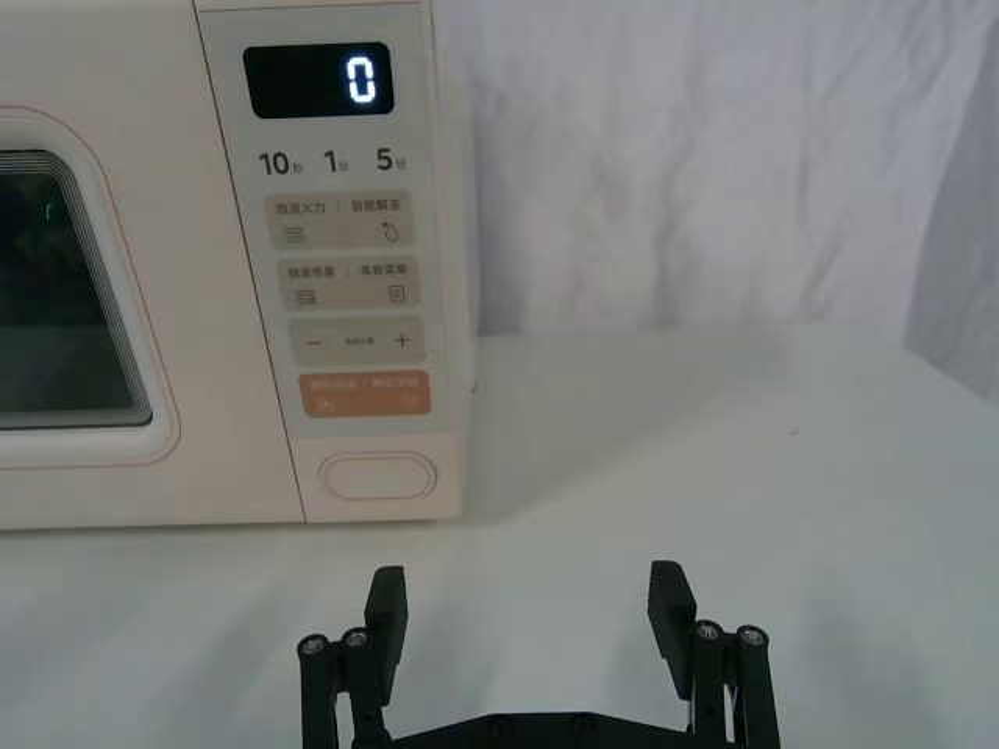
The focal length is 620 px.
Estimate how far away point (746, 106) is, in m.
0.55
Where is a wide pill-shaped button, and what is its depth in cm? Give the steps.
Location: (376, 476)
Edges: (322, 475), (434, 475)
Size in pixels = 434 − 322 = 112 px
Physical size ≈ 5.5 cm
Depth = focal length × physical size / size in pixels = 620 × 5.5 / 112 = 30.4 cm
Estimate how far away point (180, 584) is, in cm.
29.5
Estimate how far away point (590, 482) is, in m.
0.36
